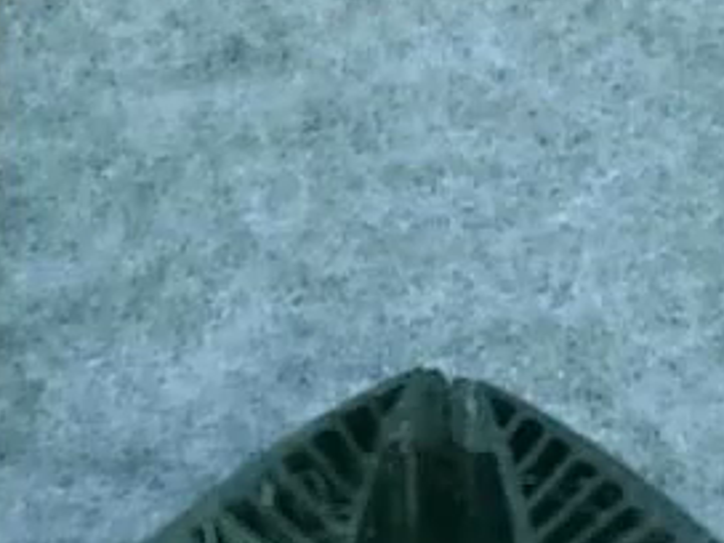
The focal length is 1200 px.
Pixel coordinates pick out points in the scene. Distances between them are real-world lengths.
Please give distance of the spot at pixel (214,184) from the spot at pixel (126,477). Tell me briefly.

The distance is about 4cm.

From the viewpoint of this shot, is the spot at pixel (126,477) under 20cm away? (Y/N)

Y

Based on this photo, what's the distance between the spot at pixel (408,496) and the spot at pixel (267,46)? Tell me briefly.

Close to 8cm.

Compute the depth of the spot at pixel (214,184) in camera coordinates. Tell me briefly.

Looks like 17cm.

